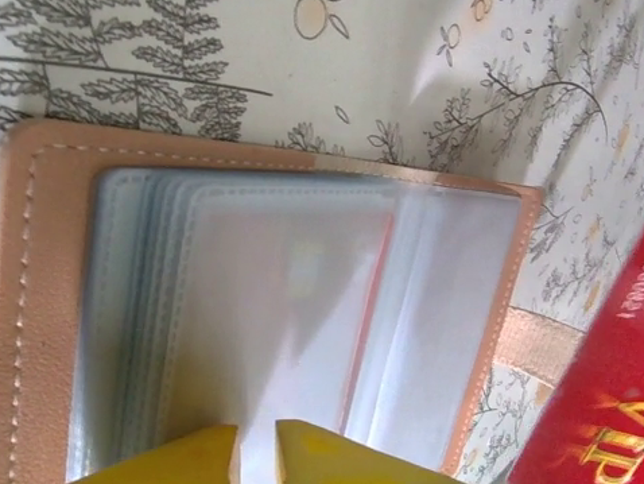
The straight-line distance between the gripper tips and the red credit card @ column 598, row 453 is 86 mm.
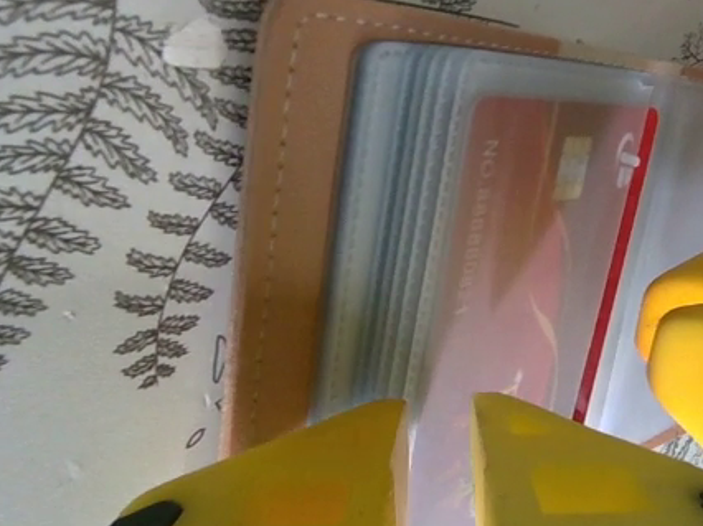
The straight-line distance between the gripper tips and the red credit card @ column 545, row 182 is 41 mm.
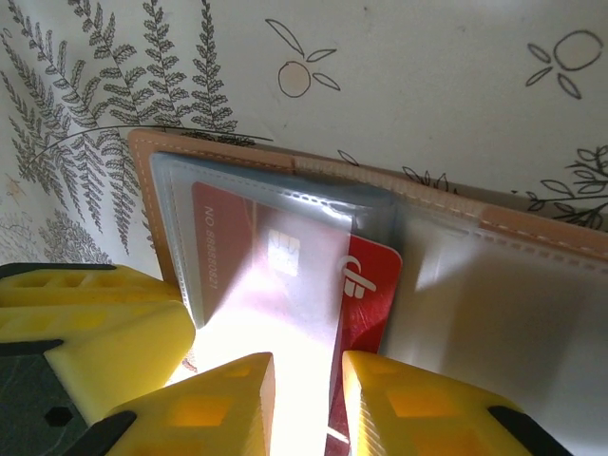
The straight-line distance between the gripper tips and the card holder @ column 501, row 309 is 47 mm.
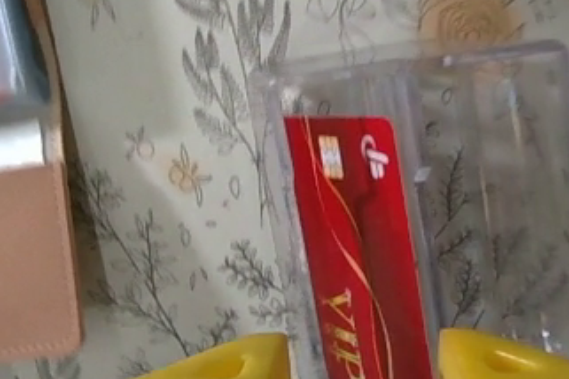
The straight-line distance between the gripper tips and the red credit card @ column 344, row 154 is 85 mm.
